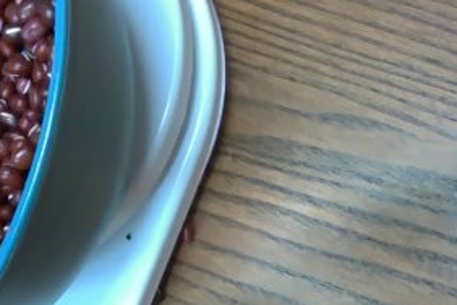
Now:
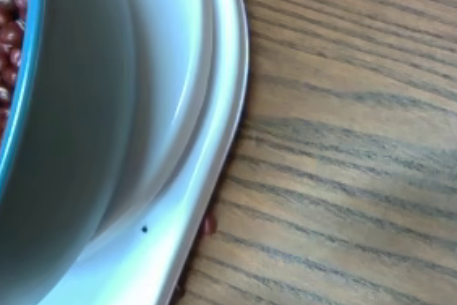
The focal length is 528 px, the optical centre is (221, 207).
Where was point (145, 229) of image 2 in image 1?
[128, 237]
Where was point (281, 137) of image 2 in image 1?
[254, 153]
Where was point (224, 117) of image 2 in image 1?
[202, 135]
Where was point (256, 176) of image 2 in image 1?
[232, 188]
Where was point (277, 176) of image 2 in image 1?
[251, 188]
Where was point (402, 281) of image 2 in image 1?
[363, 284]
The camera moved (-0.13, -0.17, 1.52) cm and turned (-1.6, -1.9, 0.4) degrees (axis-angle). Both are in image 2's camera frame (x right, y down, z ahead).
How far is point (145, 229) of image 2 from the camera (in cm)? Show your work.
In image 1: (128, 237)
Lens distortion: small
Corrected for the turn = (128, 237) rotated by (1.6, 1.9, -0.4) degrees = (146, 223)
Parallax in y = 223 - 229 = -6 px, too small to triangulate
Depth ≈ 16.2 cm
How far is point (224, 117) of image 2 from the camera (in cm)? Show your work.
In image 1: (202, 135)
Lens distortion: small
Corrected for the turn = (202, 135) rotated by (1.6, 1.9, -0.4) degrees = (219, 120)
Parallax in x = 219 - 224 = -5 px, too small to triangulate
Depth ≈ 15.6 cm
